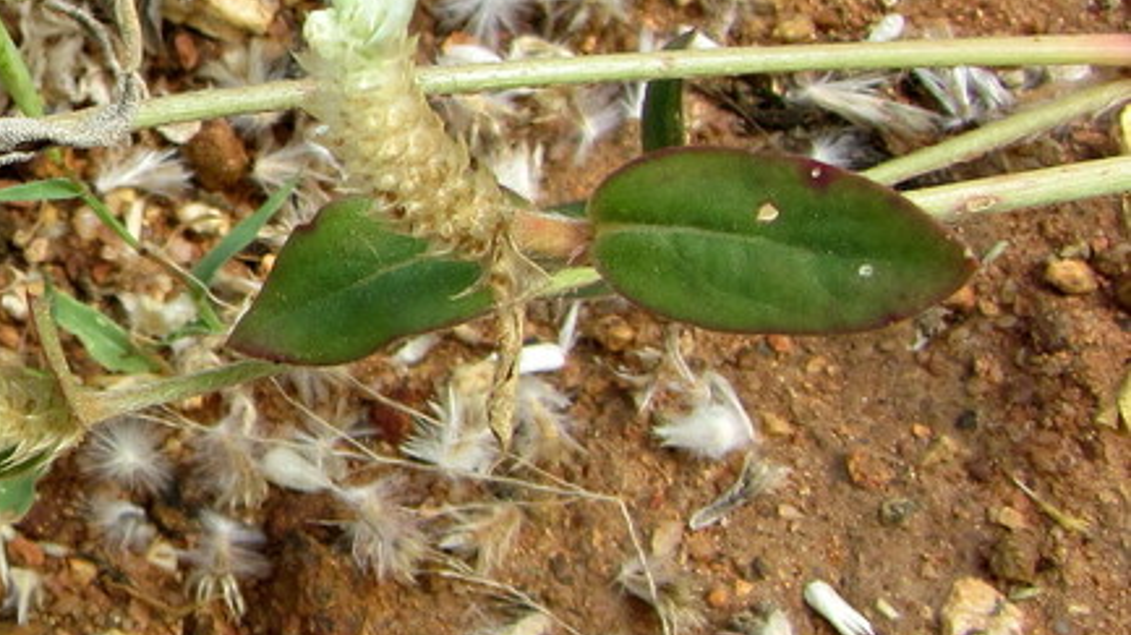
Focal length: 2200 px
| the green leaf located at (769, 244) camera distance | 154 mm. |
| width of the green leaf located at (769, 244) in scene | 12 mm. |
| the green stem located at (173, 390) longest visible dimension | 16 mm. |
